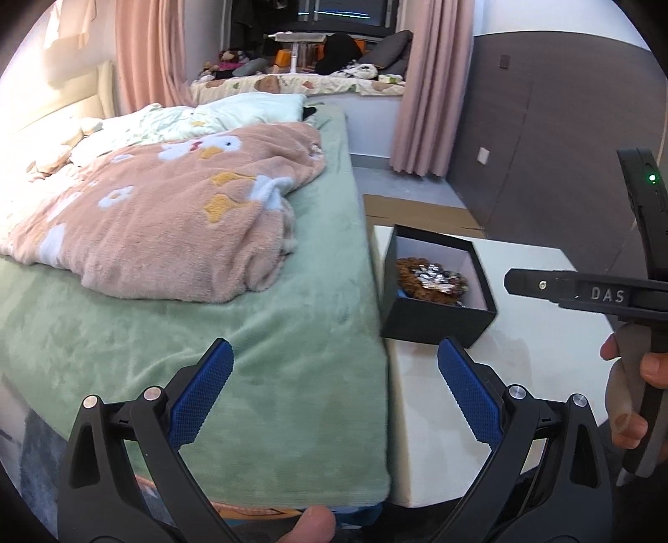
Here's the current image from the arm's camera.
Operator: Does the camera see the point at (141, 322) at a greater distance than the point at (398, 455)? Return a boolean.
Robot: true
Operator: i need the depth for the green sheet at (250, 334)
Round it. Spell it out.
Robot: twenty-four centimetres
Operator: is the camera less than 50 centimetres away from the point at (419, 64)
Return a boolean.
Robot: false
Operator: which is nearer, the pink fleece blanket at (166, 217) or the point at (451, 127)
Robot: the pink fleece blanket at (166, 217)
Operator: Find which of the point at (508, 255) and the point at (538, 326) lies farther from the camera.
Robot: the point at (508, 255)
Operator: Please give distance of the point at (419, 64) from the beads at (430, 284). Round it. Spell it out.
Robot: one hundred sixty-one centimetres
